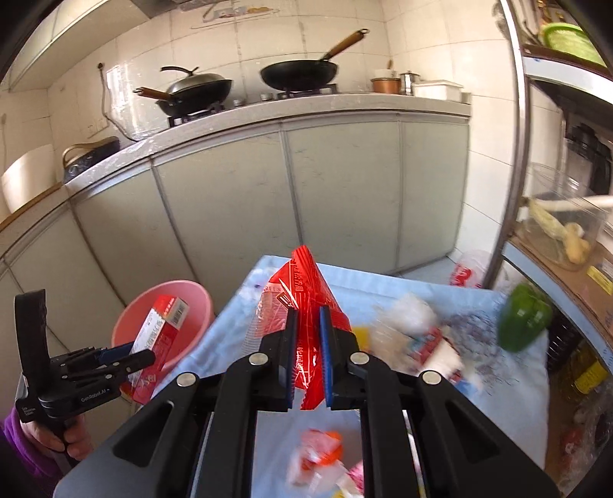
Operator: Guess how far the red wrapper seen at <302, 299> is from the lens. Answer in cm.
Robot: 12.4 centimeters.
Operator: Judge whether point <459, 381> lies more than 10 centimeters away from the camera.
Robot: Yes.
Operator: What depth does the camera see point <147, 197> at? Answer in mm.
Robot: 582 millimeters.
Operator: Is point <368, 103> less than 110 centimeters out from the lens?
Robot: Yes.
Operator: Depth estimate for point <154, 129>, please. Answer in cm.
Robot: 90.9 centimeters.
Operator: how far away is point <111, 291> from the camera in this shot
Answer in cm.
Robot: 66.9 centimeters.
